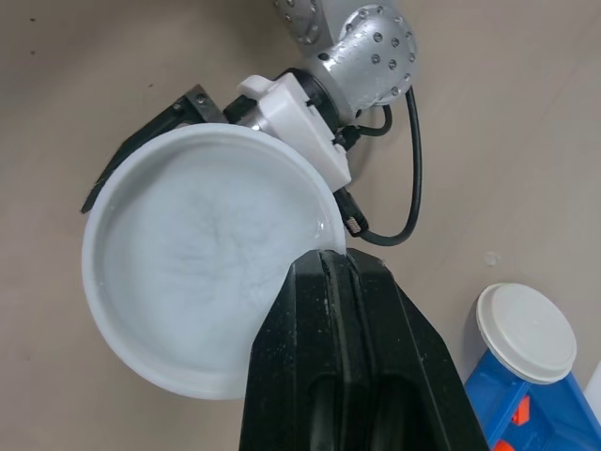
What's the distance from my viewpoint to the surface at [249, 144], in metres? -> 0.095
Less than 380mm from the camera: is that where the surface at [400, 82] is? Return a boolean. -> true
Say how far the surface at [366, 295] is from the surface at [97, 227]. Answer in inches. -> 2.7
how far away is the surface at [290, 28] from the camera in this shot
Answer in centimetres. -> 21.0
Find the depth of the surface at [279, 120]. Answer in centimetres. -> 14.7
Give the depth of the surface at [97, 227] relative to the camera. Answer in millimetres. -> 90
